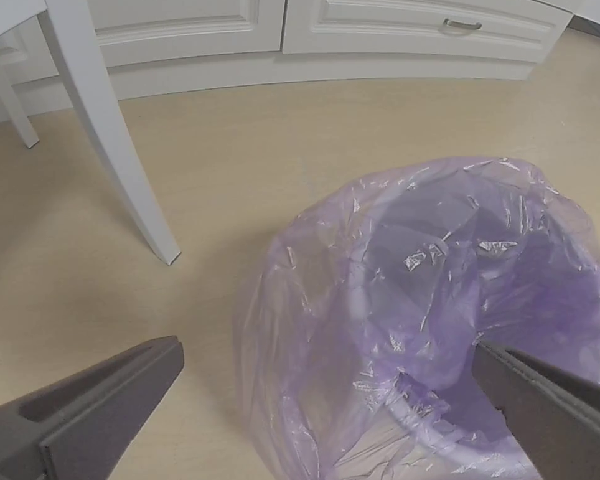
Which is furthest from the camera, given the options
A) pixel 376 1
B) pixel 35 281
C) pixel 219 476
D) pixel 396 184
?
pixel 376 1

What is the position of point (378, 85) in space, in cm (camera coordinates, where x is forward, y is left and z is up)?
(65.7, -17.5, 34.6)

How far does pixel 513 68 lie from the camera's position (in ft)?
2.361

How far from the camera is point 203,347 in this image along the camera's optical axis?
0.388 m

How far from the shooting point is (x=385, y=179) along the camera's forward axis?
228mm

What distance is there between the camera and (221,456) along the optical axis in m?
0.336

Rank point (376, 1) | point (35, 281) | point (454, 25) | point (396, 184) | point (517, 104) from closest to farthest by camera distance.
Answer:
1. point (396, 184)
2. point (35, 281)
3. point (376, 1)
4. point (454, 25)
5. point (517, 104)

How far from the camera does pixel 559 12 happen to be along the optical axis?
0.537 m

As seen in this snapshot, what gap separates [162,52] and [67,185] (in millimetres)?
275

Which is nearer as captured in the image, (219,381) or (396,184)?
(396,184)

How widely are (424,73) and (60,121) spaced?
2.655 ft

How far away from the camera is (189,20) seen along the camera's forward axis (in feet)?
1.432

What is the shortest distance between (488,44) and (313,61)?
0.450 metres

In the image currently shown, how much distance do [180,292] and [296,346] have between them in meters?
0.263

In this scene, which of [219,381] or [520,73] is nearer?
[219,381]

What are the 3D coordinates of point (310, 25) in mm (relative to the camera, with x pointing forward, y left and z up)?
(497, -15, 382)

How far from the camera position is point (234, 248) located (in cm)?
45.2

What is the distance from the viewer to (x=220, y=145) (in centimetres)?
53.0

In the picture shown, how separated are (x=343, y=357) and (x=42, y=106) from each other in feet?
2.264

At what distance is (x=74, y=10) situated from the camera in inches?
5.21

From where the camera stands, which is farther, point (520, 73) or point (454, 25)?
point (520, 73)

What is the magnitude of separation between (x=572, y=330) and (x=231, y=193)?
17.97 inches

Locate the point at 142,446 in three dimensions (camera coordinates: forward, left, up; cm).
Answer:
(32.8, 18.2, -24.2)
